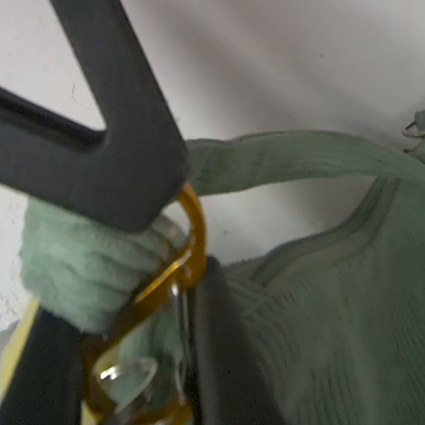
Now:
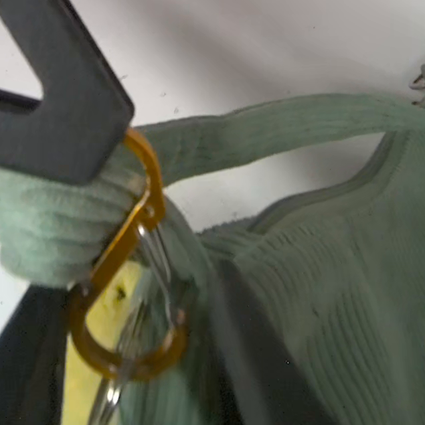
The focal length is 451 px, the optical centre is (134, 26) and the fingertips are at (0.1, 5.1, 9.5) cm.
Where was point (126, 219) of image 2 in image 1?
[161, 272]
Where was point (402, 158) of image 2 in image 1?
[391, 207]
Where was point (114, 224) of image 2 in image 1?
[149, 273]
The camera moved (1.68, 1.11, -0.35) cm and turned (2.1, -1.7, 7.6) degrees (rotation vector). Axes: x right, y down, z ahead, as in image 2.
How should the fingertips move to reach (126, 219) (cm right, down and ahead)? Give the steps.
In image 1: (161, 272)
Lens distortion: small
Corrected for the turn = (161, 272) rotated by (-2.1, 1.7, -7.6) degrees = (209, 288)
Shift in x = 209 - 126 = 83 px
Pixels from centre = 209 - 134 = 75 px
Depth = (focal length · move right - pixels from centre · move ahead) / shift = (451 · 1.68 - 75 · (-0.35)) / 83 = (757.68 - (-26.25)) / 83 = 783.93 / 83 = 9.4 cm
Right of the camera ≈ -0.2 cm
Down from the camera ≈ 3.8 cm
From the fingertips = (right, down, depth) - fingertips = (-0.2, 3.8, 9.4) - (0.1, 5.1, 9.5) = (-0.3, -1.3, -0.1) cm
Would closing now pinch that exact spot? maybe
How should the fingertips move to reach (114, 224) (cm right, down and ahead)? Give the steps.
In image 1: (149, 273)
Lens distortion: small
Corrected for the turn = (149, 273) rotated by (-2.1, 1.7, -7.6) degrees = (197, 290)
Shift in x = 197 - 114 = 83 px
Pixels from centre = 197 - 134 = 63 px
Depth = (focal length · move right - pixels from centre · move ahead) / shift = (451 · 1.68 - 63 · (-0.35)) / 83 = (757.68 - (-22.05)) / 83 = 779.73 / 83 = 9.4 cm
Right of the camera ≈ -0.4 cm
Down from the camera ≈ 3.9 cm
From the fingertips = (right, down, depth) - fingertips = (-0.4, 3.9, 9.4) - (0.1, 5.1, 9.5) = (-0.5, -1.2, -0.1) cm
Would closing now pinch that exact spot? maybe
